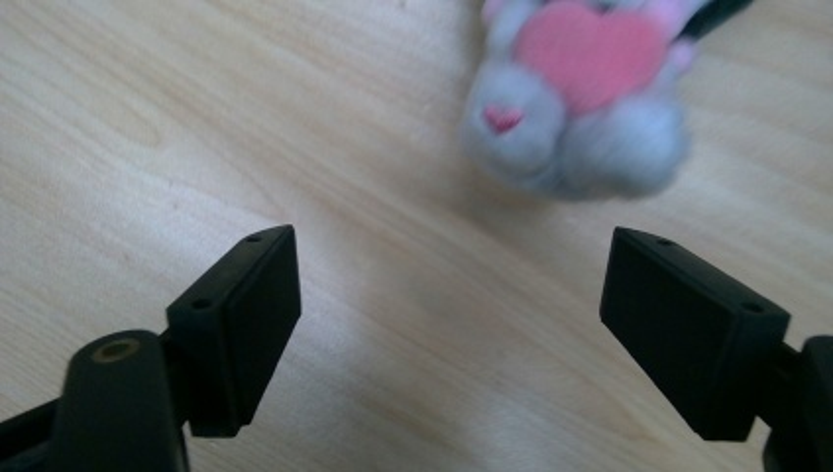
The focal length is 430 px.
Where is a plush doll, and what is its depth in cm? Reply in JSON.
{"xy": [574, 126], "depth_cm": 9.4}
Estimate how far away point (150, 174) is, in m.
0.143
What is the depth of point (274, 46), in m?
0.140
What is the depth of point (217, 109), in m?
0.142
